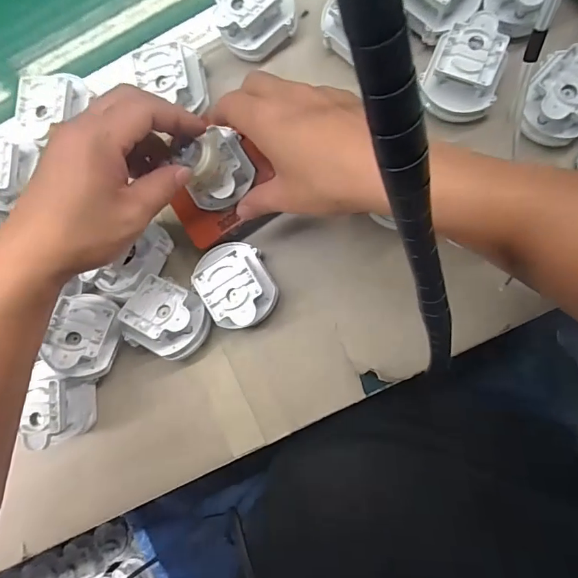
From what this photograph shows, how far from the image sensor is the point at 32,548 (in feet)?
1.342

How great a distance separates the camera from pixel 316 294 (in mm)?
390

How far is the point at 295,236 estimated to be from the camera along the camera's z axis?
1.292 ft

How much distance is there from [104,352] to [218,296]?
0.113 metres

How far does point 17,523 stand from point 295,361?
0.284 m

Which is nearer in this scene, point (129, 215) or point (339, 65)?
point (129, 215)

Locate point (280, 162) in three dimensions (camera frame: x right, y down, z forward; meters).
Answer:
(-0.006, -0.079, 0.275)

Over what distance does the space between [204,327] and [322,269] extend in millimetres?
112

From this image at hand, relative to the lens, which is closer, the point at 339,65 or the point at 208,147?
the point at 208,147

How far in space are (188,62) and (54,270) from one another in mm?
230

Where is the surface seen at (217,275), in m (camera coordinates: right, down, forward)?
(-0.057, -0.010, 0.355)

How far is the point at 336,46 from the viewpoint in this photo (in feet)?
1.250

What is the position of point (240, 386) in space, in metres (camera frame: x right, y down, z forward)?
(-0.042, 0.084, 0.391)

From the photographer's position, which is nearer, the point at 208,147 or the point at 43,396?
the point at 208,147

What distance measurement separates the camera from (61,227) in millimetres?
247

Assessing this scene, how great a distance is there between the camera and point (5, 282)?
24.5 cm

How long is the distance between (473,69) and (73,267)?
1.033 feet

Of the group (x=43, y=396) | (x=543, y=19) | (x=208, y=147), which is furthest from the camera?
(x=43, y=396)

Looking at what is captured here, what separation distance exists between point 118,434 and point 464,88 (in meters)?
0.411

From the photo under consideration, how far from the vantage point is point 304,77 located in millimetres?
395

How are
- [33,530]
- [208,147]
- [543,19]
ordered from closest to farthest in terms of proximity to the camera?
[543,19]
[208,147]
[33,530]

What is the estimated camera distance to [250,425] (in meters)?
0.387

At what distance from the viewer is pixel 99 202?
0.254 meters
